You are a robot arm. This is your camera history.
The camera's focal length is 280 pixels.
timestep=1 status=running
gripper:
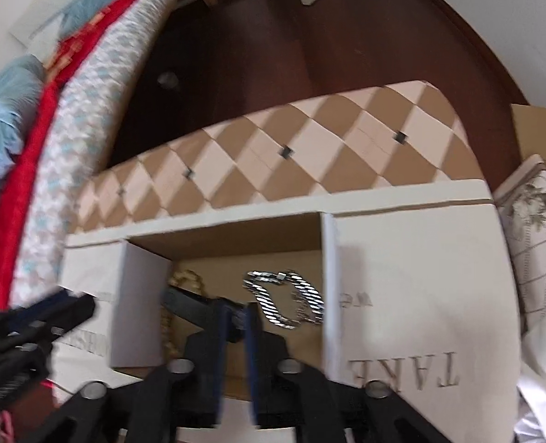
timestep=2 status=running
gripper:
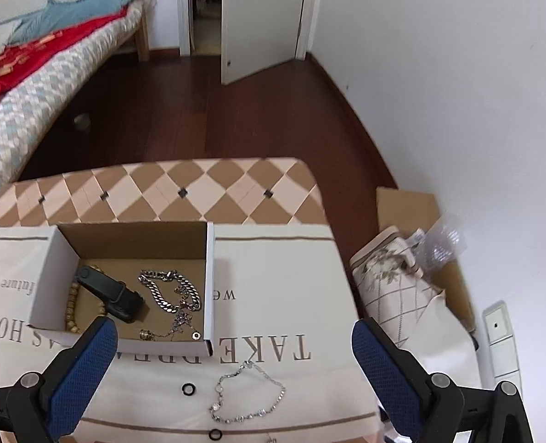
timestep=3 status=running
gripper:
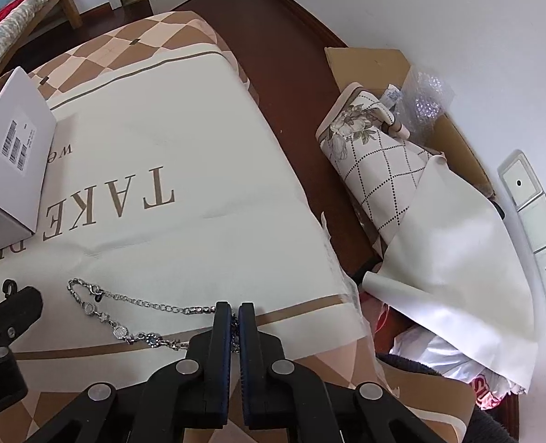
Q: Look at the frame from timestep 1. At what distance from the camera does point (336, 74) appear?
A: 911 mm
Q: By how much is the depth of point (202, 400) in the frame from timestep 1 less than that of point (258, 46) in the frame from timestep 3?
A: 928 mm
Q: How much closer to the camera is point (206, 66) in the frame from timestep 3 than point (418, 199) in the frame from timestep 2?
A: 559 mm
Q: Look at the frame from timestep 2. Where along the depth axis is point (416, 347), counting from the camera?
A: 533 mm
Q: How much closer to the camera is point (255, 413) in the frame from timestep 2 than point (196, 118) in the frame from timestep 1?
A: 824 mm
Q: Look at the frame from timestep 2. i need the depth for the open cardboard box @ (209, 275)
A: 239 mm
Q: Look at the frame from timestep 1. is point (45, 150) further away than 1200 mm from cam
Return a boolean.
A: false
